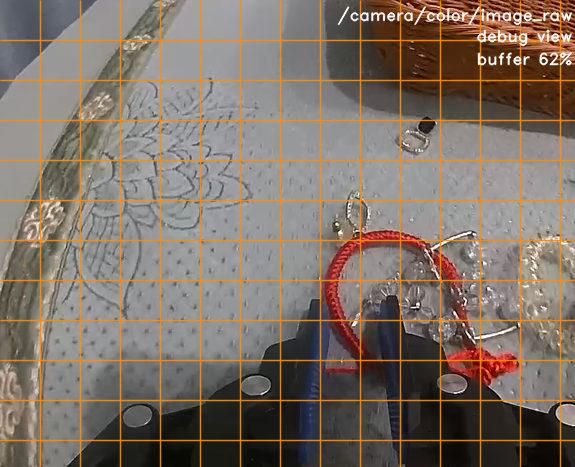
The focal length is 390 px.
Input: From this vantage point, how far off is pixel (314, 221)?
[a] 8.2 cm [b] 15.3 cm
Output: [b] 15.3 cm
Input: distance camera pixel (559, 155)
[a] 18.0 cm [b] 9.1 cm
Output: [a] 18.0 cm
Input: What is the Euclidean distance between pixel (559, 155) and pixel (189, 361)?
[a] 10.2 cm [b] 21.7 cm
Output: [b] 21.7 cm
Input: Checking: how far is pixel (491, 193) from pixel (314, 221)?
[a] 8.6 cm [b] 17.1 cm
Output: [a] 8.6 cm
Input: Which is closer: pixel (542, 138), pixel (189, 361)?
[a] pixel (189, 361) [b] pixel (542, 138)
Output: [a] pixel (189, 361)
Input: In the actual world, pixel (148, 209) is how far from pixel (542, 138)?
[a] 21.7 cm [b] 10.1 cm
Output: [a] 21.7 cm
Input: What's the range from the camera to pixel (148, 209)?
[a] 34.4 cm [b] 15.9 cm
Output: [b] 15.9 cm
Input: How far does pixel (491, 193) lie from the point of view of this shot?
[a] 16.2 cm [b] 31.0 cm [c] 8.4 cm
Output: [a] 16.2 cm
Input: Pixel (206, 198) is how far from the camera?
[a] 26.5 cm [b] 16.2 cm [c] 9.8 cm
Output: [b] 16.2 cm
